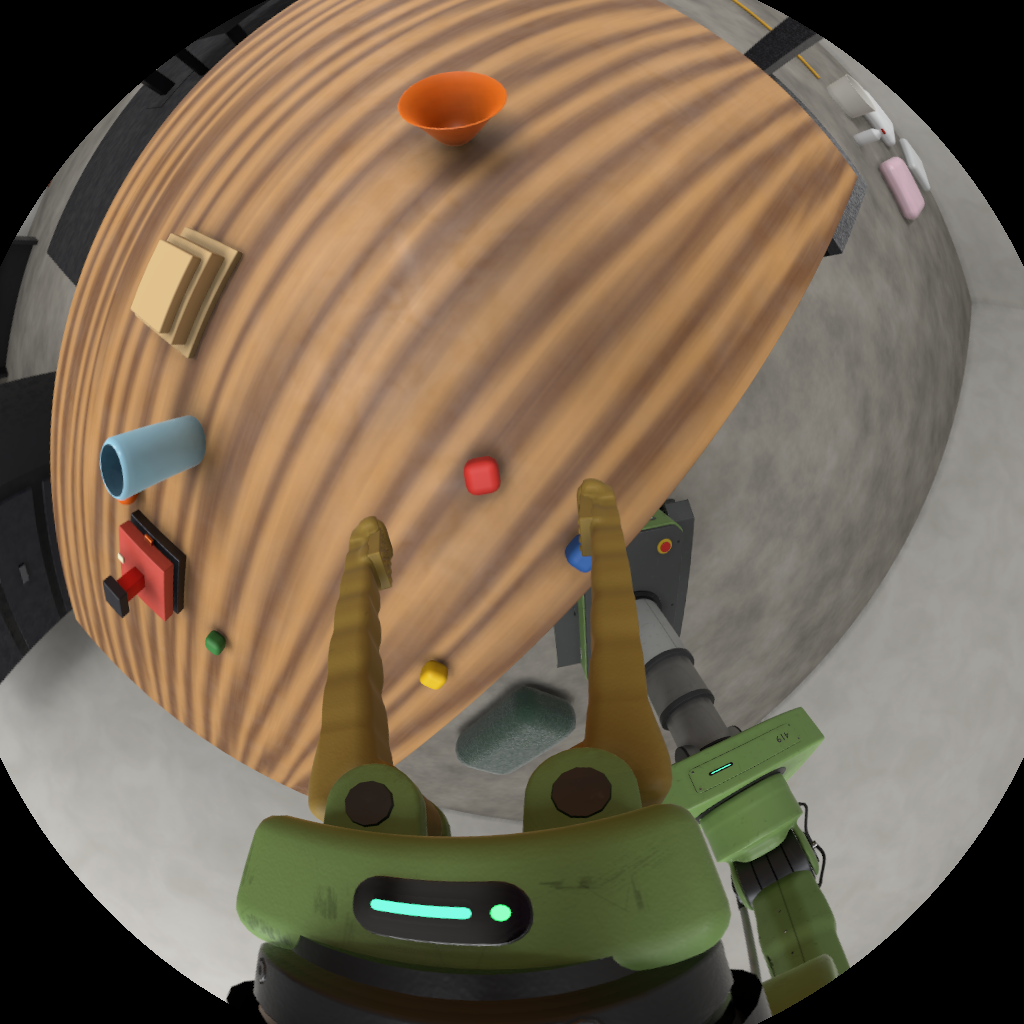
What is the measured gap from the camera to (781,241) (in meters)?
0.19

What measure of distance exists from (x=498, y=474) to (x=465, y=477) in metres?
0.02

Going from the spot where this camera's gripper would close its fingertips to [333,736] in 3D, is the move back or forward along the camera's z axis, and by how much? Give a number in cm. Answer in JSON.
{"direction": "back", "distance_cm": 11.9}

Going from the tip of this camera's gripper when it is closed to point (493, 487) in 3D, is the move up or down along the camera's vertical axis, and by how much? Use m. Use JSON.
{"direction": "up", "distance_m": 0.021}

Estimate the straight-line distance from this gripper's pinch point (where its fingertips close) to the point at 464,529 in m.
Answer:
0.11

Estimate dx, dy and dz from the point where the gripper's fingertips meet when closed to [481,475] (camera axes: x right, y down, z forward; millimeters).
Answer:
(-6, -29, 67)

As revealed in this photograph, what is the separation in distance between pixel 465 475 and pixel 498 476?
0.02 meters

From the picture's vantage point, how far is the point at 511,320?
0.735 ft

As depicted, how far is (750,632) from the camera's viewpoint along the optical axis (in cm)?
146.7

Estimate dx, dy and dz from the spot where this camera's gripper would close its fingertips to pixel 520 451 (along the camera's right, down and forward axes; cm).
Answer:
(2.2, -5.0, 8.9)

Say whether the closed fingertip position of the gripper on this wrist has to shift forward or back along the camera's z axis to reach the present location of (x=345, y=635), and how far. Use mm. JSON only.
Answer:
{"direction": "back", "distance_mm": 86}

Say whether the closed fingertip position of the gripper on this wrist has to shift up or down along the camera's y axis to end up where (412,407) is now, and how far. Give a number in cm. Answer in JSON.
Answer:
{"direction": "up", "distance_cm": 8.2}

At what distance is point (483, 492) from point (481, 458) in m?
0.03

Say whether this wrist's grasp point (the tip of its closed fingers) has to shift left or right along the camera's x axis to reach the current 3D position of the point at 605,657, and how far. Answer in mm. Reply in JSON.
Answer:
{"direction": "right", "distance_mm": 36}

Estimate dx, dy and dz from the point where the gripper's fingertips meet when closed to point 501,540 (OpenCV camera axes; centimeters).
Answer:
(0.7, 2.0, 11.6)

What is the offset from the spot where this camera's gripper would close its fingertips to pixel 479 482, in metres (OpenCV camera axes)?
(-0.008, -0.025, 0.069)

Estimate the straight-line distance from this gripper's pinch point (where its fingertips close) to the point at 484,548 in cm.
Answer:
12.1

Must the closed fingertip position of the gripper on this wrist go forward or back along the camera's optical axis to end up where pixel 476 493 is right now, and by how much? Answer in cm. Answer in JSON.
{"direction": "forward", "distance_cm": 7.3}

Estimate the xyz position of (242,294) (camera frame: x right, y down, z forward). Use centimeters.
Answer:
(-23.2, -18.7, 18.7)

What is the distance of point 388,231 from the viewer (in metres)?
0.19
